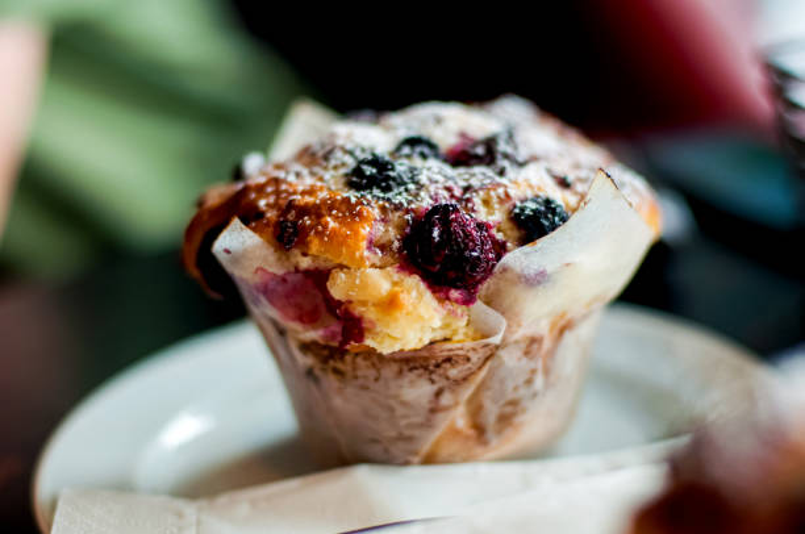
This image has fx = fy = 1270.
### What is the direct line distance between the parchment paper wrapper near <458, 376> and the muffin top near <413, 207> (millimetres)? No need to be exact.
approximately 35 mm

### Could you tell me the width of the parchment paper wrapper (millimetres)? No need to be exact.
approximately 76 mm

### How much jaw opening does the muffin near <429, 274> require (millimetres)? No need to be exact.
approximately 88 mm

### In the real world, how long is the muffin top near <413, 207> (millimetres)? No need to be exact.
approximately 90 mm

